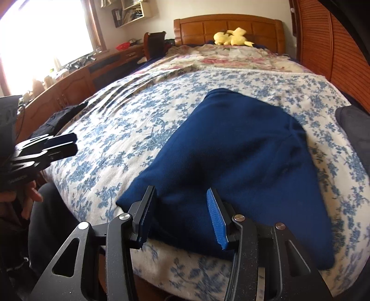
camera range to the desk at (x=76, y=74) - 90cm
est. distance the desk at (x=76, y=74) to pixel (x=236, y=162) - 148cm
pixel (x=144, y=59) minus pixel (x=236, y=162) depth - 134cm
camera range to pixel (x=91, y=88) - 110cm
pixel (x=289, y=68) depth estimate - 56cm
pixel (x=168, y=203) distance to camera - 12cm
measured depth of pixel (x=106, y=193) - 20cm
